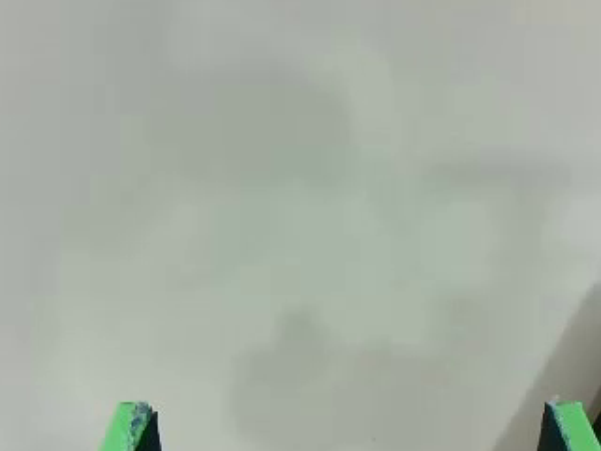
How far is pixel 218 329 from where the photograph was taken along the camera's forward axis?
0.24 metres

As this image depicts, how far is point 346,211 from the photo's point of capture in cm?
25.6

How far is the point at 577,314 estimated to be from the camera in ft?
0.86

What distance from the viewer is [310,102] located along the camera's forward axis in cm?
26.1

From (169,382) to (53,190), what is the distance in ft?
0.28

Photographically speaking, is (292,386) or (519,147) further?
(519,147)

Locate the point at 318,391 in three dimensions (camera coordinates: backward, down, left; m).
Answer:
(-0.246, 0.062, -0.006)

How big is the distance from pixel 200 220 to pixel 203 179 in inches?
0.62

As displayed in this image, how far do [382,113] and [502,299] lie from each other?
0.289ft

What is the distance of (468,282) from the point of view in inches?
10.16

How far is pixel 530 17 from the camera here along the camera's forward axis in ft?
0.91

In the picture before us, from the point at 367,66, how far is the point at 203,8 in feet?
0.23

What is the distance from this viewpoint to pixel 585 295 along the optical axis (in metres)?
0.26

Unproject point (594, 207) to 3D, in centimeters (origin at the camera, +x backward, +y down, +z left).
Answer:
(-26.9, -0.7, -12.5)

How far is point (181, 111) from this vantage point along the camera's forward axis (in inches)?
10.02

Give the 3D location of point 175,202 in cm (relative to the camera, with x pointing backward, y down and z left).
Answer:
(-25.0, -0.9, 4.7)

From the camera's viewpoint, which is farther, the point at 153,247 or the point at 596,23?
the point at 596,23

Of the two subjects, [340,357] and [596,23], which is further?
[596,23]

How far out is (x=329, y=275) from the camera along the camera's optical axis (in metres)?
0.25

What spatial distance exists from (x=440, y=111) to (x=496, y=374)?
0.11m

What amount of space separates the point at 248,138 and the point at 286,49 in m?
0.04
